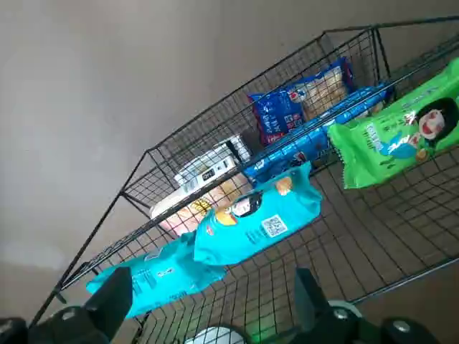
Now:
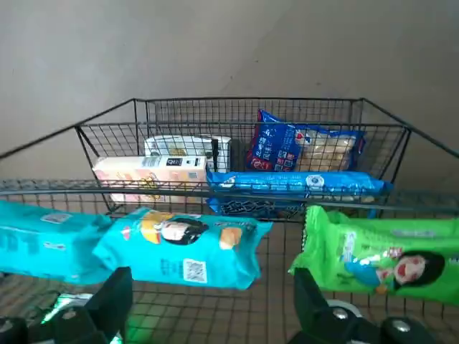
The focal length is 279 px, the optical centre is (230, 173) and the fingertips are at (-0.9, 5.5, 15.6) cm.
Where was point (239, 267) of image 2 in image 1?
[303, 200]
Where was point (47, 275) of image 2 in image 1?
[173, 297]
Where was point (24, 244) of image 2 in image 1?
[144, 283]
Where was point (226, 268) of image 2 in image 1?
[295, 206]
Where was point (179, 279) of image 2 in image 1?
[268, 240]
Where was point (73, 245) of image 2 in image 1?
[178, 263]
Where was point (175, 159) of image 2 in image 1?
[208, 172]
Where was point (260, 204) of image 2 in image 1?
[294, 162]
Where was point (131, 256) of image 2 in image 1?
[223, 245]
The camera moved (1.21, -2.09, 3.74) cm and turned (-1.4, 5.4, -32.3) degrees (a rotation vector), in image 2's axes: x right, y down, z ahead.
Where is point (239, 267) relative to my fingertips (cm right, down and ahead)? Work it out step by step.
Same point in image 1: (303, 200)
Lens distortion: small
With the camera's turn undone = (303, 200) rotated by (1.4, -5.4, 32.3) degrees = (253, 220)
Shift in y = 220 - 267 = -47 px
Pixels from centre = 220 - 173 = 47 px
Depth = (focal length · move down - pixels from centre · move ahead) / shift = (279 · (-2.09) - 47 · 3.74) / (-47) = (-583.11 - 175.78) / (-47) = -758.89 / (-47) = 16.1 cm
Right of the camera = (x - centre x) · depth / focal length = (239 - 230) · 16.1 / 279 = 0.5 cm
Down from the camera = (y - centre y) · depth / focal length = (267 - 173) · 16.1 / 279 = 5.4 cm
From the fingertips = (right, down, depth) - fingertips = (0.5, 5.4, 16.1) - (-0.9, 5.5, 15.6) = (1.4, -0.1, 0.5) cm
Would closing now pinch that exact spot? maybe
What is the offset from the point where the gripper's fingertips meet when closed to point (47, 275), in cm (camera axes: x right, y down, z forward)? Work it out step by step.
Same point in image 1: (173, 297)
Lens distortion: small
With the camera's turn undone = (173, 297) rotated by (1.4, -5.4, 32.3) degrees = (89, 235)
Shift in x = 89 - 47 = 42 px
Pixels from centre = 89 - 230 = -141 px
Depth = (focal length · move right - pixels from centre · move ahead) / shift = (279 · 1.21 - (-141) · 3.74) / 42 = (337.59 - (-527.34)) / 42 = 864.93 / 42 = 20.6 cm
Right of the camera ≈ -13.7 cm
Down from the camera ≈ 7.7 cm
From the fingertips = (right, down, depth) - fingertips = (-13.7, 7.7, 20.6) - (-0.9, 5.5, 15.6) = (-12.8, 2.2, 5.0) cm
Would closing now pinch that exact spot? no
